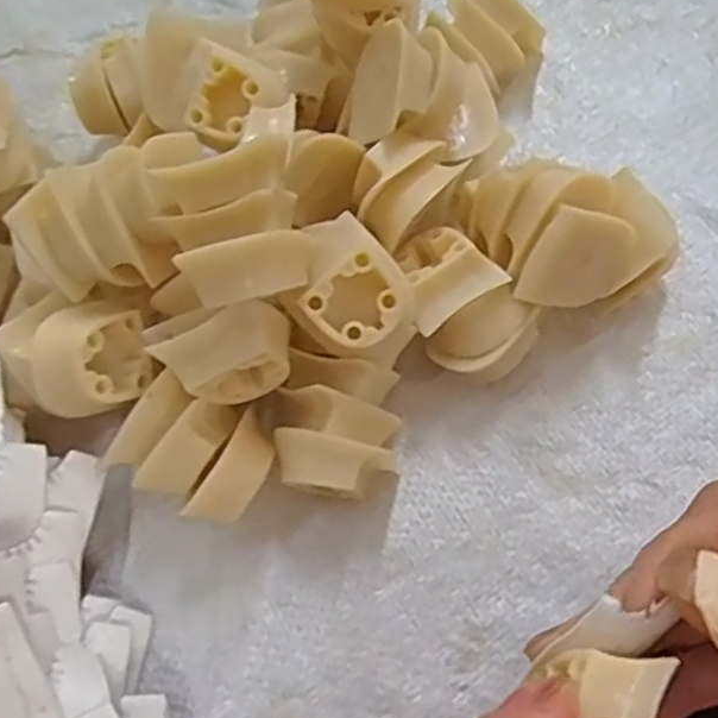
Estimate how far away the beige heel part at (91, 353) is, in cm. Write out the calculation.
Opposite edges: (29, 360), (151, 360)
Real size: about 4.3 cm
Size in pixels = 151 - 29 = 122 px
Focal length: about 780 px
Distance from the camera = focal length * real size / size in pixels = 780 * 4.3 / 122 = 27.5 cm
